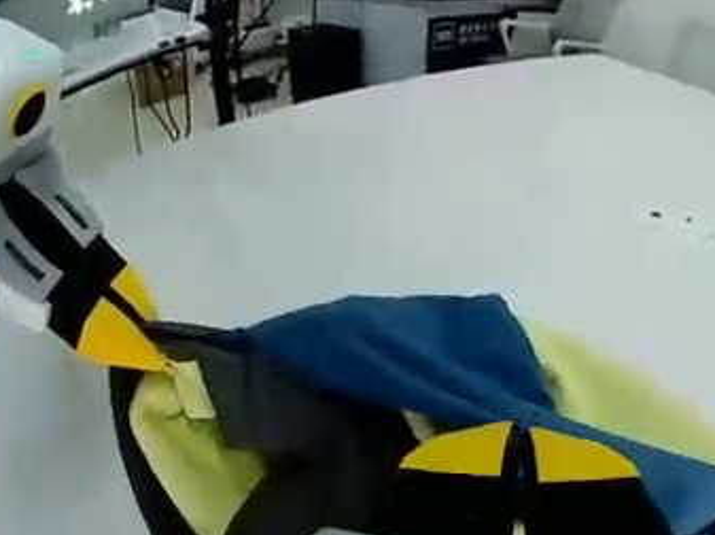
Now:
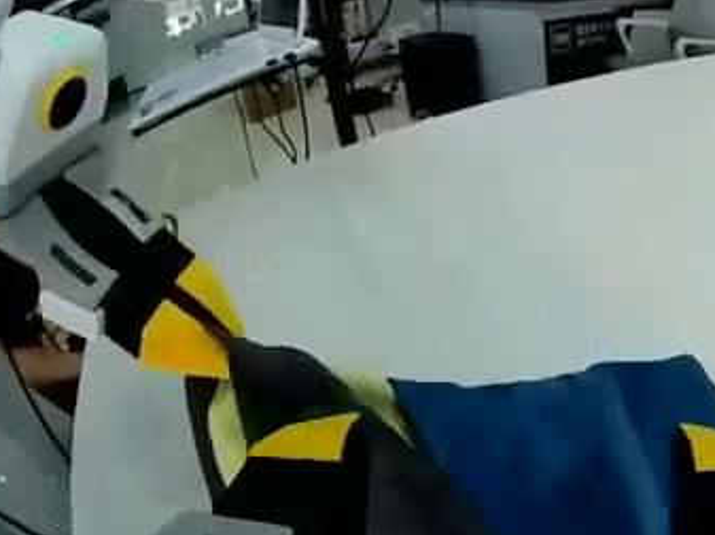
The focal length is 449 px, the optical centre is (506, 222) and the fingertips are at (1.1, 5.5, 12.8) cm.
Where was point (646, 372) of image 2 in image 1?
[458, 308]
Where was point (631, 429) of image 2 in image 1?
[445, 358]
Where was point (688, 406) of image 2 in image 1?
[494, 338]
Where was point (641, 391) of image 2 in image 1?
[455, 325]
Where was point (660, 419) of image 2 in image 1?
[471, 350]
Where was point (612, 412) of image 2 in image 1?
[429, 343]
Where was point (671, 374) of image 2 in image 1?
[479, 310]
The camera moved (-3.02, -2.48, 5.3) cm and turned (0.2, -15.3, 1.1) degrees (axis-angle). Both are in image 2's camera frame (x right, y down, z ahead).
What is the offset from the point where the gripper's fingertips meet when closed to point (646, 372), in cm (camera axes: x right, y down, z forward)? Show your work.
Same point in image 1: (458, 308)
Lens distortion: too large to triangulate
Estimated depth ~ 19.4 cm
Right of the camera ~ 6.5 cm
Down from the camera ~ 7.0 cm
From the fingertips = (right, down, depth) - fingertips = (6.5, 7.0, 19.4) - (1.1, 5.5, 12.8) = (5.4, 1.5, 6.6) cm
If I closed now, would that point be between the fingertips? no
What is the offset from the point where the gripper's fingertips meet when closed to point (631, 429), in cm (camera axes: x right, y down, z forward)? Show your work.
Same point in image 1: (445, 358)
Lens distortion: too large to triangulate
Estimated depth ~ 16.1 cm
Right of the camera ~ 5.0 cm
Down from the camera ~ 8.3 cm
From the fingertips = (right, down, depth) - fingertips = (5.0, 8.3, 16.1) - (1.1, 5.5, 12.8) = (3.9, 2.8, 3.3) cm
If I closed now, would that point be between the fingertips? no
